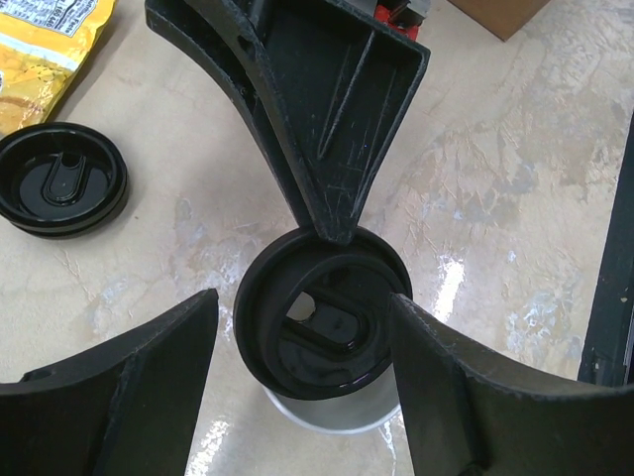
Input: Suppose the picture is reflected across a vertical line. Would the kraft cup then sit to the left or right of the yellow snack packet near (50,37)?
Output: Left
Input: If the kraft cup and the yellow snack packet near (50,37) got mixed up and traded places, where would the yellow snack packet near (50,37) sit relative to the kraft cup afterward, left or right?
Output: Right
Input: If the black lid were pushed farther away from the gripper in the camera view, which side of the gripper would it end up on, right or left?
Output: Left
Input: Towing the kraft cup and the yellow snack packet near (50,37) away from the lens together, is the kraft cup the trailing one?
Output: Yes
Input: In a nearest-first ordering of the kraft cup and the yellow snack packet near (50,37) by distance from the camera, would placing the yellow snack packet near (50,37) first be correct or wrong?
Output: Wrong
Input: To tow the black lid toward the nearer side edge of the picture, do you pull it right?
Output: No
